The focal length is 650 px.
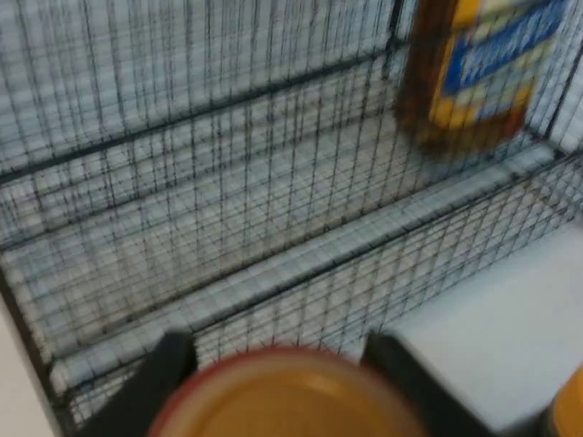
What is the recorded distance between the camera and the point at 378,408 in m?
0.08

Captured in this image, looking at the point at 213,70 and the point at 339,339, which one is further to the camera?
the point at 213,70

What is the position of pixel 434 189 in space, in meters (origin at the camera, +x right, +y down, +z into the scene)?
(0.103, -0.021, 0.471)

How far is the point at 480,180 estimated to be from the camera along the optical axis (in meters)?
0.48

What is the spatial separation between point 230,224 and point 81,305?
4.30 inches

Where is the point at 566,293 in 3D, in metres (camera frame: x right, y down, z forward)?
(0.170, 0.046, 0.411)

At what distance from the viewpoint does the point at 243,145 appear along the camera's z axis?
49.3 cm

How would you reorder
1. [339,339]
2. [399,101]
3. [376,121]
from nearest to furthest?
[339,339]
[399,101]
[376,121]

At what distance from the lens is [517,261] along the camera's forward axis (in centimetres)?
42.8

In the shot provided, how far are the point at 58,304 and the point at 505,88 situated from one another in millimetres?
299

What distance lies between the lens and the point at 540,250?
43.7 cm

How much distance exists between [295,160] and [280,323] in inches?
5.96

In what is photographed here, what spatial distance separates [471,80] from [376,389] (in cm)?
33.7

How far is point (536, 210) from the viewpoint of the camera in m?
0.46

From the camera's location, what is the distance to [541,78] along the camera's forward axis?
42.1cm

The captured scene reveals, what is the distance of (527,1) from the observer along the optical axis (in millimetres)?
352
